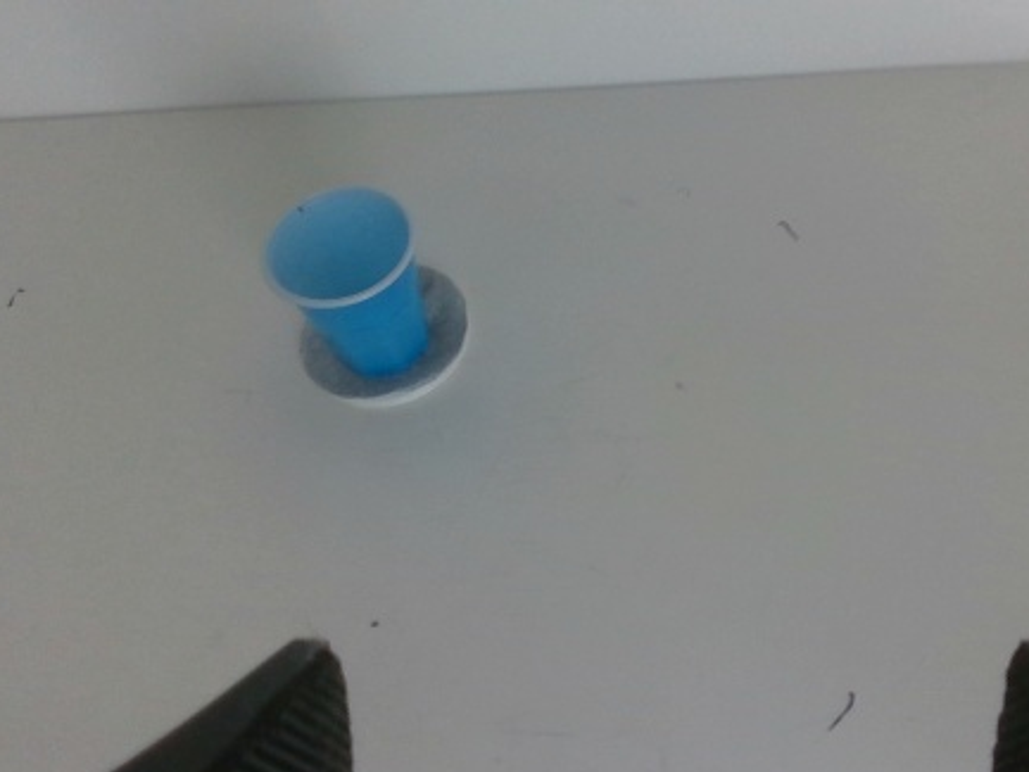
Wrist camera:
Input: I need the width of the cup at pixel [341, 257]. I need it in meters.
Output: roughly 0.061 meters
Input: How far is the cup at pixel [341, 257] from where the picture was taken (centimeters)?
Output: The depth is 51.0 centimeters.
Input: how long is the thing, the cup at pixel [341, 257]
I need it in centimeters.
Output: 9.1 centimeters or so.
